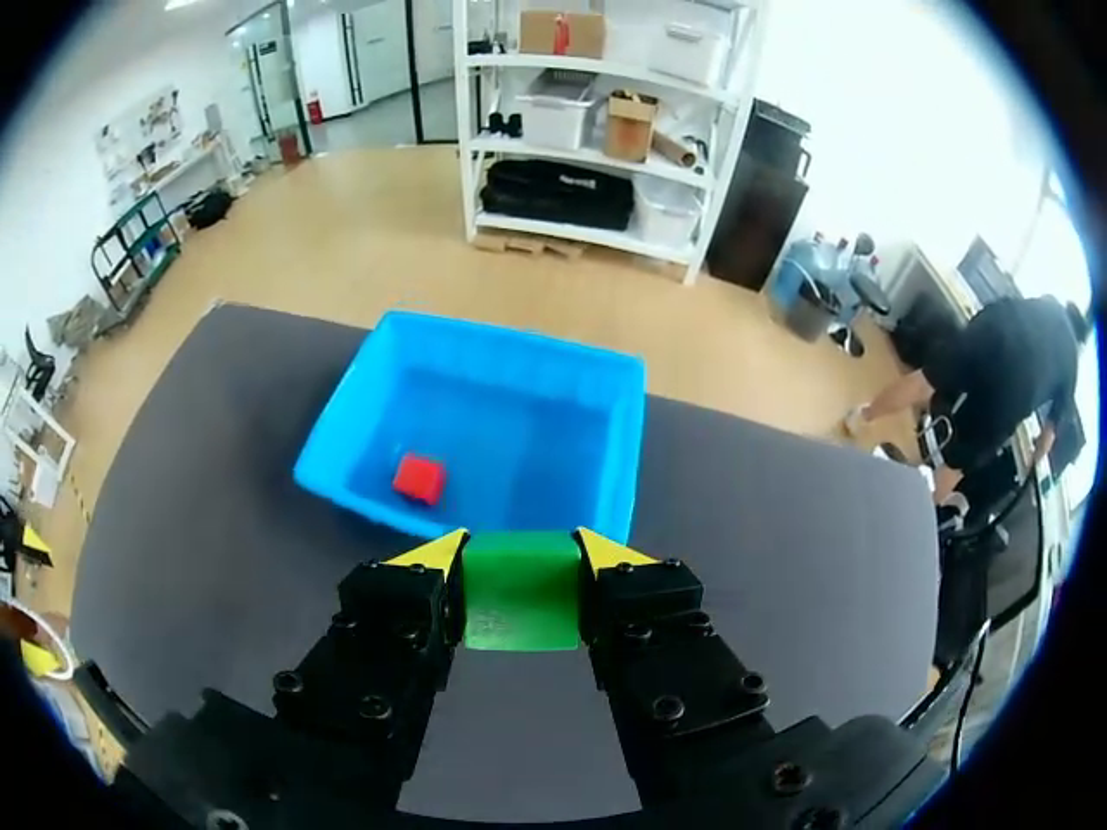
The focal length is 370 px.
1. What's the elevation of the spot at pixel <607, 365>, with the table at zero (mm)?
It's 65 millimetres up.
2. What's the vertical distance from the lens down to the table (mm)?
The camera is at 285 millimetres.
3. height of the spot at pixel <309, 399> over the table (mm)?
It's 0 millimetres up.
